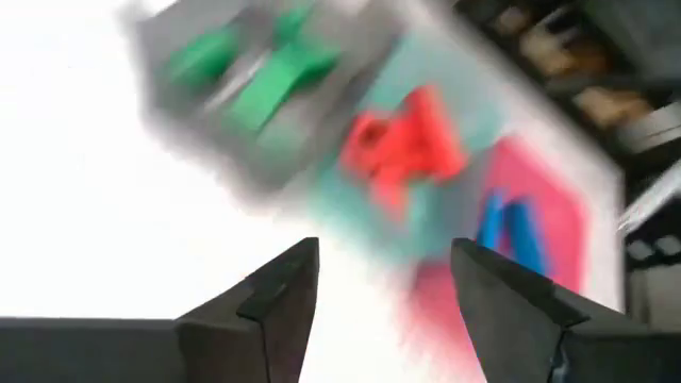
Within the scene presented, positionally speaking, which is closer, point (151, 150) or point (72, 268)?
point (72, 268)

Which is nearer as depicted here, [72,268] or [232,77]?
[72,268]

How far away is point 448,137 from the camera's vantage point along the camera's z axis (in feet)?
1.065

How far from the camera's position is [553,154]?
504 mm

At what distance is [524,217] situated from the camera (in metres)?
0.354

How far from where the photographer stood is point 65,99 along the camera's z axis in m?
0.227

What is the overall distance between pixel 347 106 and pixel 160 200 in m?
0.183

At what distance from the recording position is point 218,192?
9.93 inches

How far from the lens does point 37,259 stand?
192mm

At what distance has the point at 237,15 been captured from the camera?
30.5 cm

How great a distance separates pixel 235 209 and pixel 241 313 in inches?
7.97

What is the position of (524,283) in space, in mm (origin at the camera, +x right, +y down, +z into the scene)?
(38, 19, 72)

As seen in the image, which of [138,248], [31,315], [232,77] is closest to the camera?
[31,315]

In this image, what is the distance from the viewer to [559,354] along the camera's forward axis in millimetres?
57

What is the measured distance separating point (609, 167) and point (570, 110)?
0.117 meters

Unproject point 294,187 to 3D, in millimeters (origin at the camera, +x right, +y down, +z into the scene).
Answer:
(-40, -6, 283)

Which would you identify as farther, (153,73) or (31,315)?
(153,73)

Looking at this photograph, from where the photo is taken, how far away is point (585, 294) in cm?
41.9

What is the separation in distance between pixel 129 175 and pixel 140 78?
0.078 meters

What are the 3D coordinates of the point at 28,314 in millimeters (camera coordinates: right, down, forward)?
(-167, 63, 181)

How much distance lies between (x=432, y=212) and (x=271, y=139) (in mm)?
169

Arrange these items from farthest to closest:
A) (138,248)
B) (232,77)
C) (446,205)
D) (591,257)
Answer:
1. (591,257)
2. (446,205)
3. (232,77)
4. (138,248)

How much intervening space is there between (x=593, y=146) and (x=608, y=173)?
53 mm
